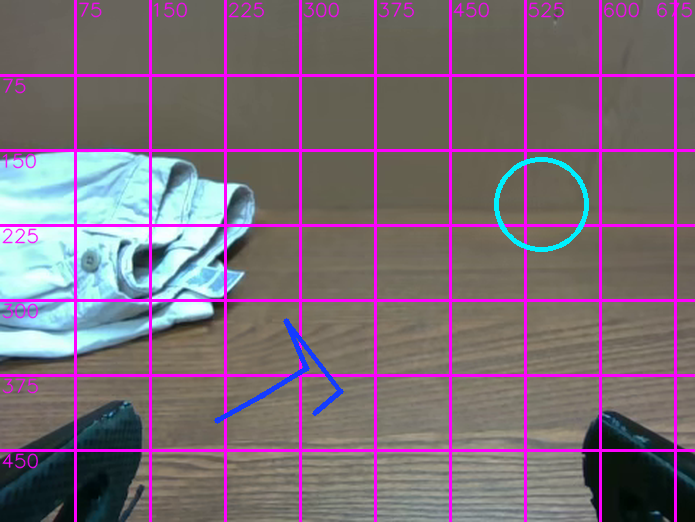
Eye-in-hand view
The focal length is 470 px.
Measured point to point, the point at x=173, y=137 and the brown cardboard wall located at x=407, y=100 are 0.280 m apart.
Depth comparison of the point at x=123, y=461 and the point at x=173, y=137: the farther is the point at x=173, y=137.
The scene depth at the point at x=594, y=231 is 0.584 m.
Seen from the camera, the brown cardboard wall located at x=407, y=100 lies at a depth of 0.553 m.
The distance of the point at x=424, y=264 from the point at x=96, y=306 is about 0.306 m.
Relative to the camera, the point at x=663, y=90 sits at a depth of 0.564 m.
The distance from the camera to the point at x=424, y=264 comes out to 0.498 m.
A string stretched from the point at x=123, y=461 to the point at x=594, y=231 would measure 0.614 m.
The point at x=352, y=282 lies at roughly 0.465 m from the camera.
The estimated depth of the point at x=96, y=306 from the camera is 0.355 m.
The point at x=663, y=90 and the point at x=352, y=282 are 0.463 m apart.
